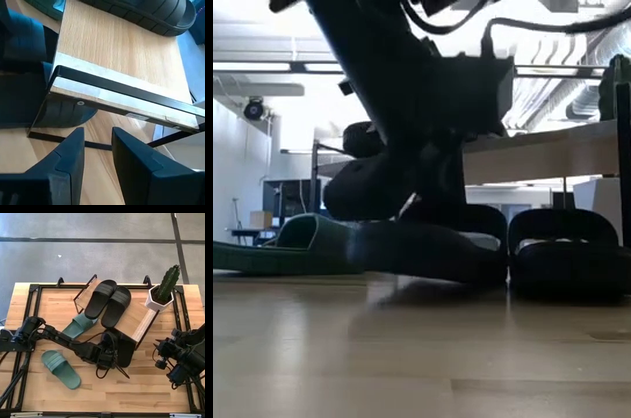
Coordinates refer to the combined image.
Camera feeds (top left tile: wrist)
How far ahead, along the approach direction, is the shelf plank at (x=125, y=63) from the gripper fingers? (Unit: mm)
Looks like 163 millimeters.
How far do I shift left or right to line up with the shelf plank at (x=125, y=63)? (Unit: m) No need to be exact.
It comes to 0.05 meters to the right.
